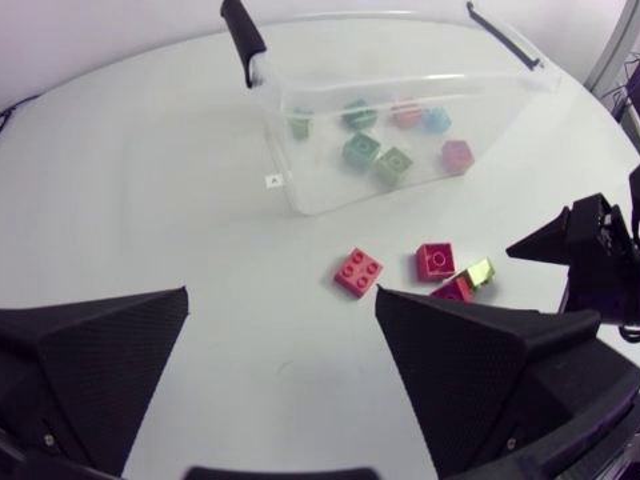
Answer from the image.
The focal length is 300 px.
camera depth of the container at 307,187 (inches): 9.8
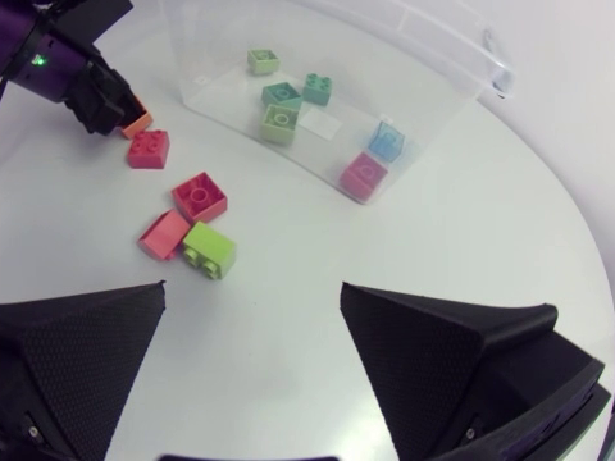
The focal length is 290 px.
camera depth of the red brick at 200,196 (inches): 8.4
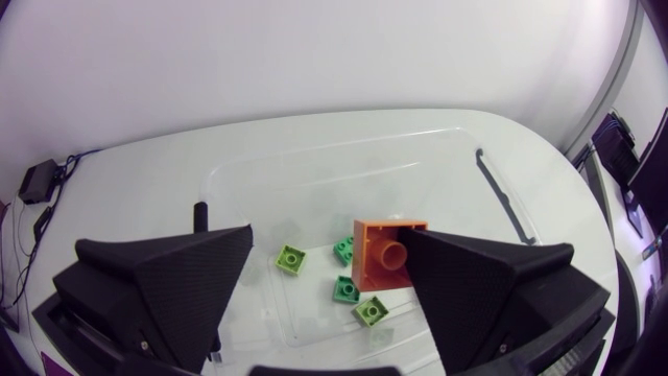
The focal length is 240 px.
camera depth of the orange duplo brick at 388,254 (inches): 3.8
